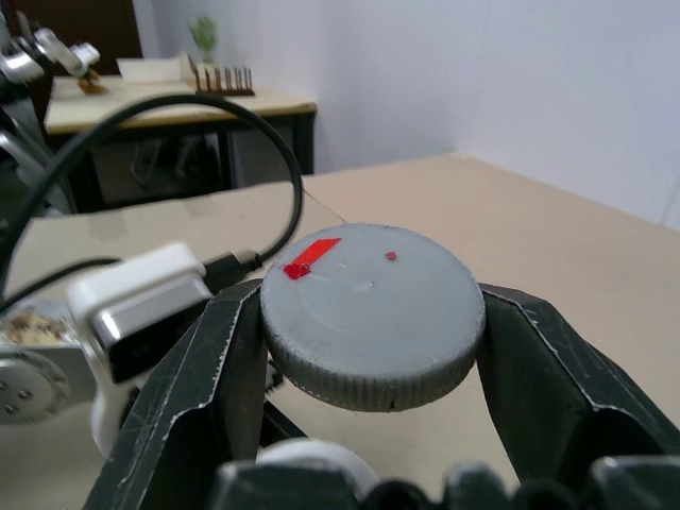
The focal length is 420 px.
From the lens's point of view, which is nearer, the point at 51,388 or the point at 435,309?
the point at 435,309

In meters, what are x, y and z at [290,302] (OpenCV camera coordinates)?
(-0.009, 0.010, 0.086)

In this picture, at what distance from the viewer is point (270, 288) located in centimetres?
8.9

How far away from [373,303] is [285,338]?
1.9cm

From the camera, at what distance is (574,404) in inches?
2.40

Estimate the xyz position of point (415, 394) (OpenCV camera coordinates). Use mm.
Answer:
(15, 26, 76)

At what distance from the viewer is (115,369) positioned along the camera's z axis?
0.135 m

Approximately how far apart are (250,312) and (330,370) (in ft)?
0.068

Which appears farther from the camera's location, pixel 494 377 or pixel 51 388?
pixel 51 388

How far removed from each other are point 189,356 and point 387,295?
0.135ft

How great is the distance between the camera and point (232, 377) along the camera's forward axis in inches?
2.60

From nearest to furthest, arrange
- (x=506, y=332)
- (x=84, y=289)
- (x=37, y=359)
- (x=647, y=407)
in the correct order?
(x=647, y=407) → (x=506, y=332) → (x=84, y=289) → (x=37, y=359)

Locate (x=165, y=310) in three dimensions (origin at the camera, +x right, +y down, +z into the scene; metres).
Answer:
(-0.057, 0.019, 0.140)

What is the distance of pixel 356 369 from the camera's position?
0.244 ft

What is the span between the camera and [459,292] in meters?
0.089

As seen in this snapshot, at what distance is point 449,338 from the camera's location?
0.261ft

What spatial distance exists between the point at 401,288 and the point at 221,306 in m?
0.037

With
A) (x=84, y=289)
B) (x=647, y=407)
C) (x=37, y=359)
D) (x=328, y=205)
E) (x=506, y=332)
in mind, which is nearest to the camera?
(x=647, y=407)

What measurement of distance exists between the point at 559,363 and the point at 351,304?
0.039 meters

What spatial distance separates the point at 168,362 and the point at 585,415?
2.48 inches

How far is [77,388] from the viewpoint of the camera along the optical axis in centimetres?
22.3

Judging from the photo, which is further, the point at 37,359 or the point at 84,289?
the point at 37,359

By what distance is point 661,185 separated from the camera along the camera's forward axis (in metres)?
0.575
